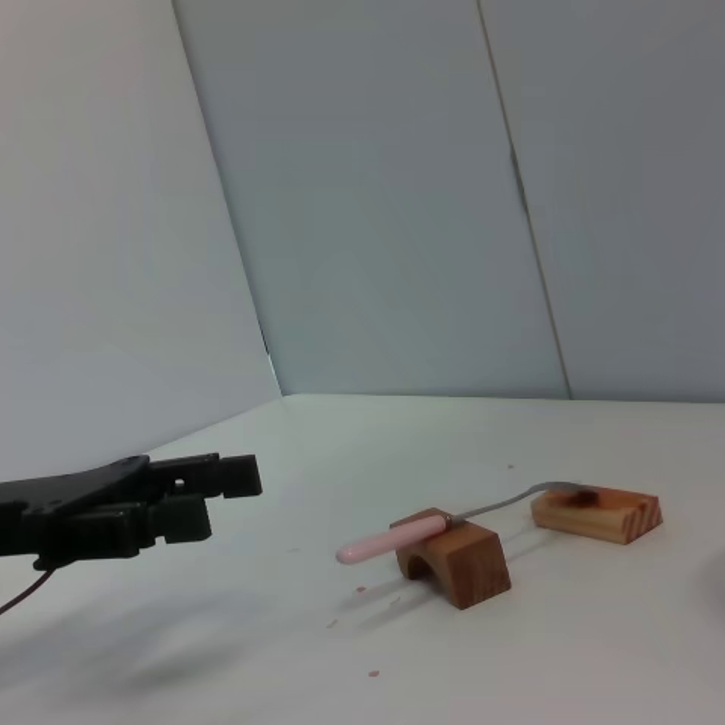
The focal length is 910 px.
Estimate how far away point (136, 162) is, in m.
0.93
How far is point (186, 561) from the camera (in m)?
0.61
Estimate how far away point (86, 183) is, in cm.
90.6
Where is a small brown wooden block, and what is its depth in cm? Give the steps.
Location: (464, 558)
Edge pixels: (441, 534), (470, 605)
Size in pixels = sqrt((470 - 441)**2 + (605 - 534)**2) = 77 px
Physical size ~ 3.5 cm
Distance = focal length * physical size / size in pixels = 910 * 3.5 / 77 = 41.4 cm
